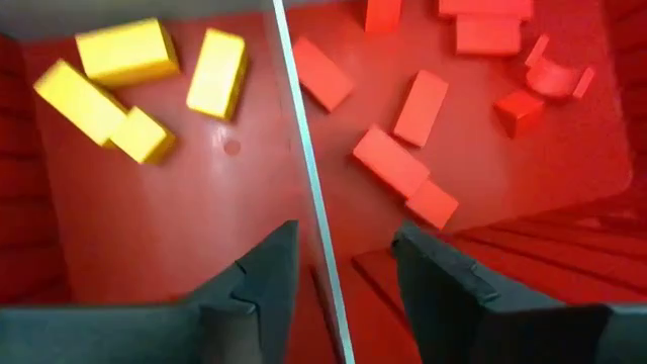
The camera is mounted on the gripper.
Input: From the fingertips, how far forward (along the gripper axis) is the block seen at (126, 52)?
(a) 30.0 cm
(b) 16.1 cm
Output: b
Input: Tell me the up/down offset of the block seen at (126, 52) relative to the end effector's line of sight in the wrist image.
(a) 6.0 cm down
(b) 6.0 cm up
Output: b
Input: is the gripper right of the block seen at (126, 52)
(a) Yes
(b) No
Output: a
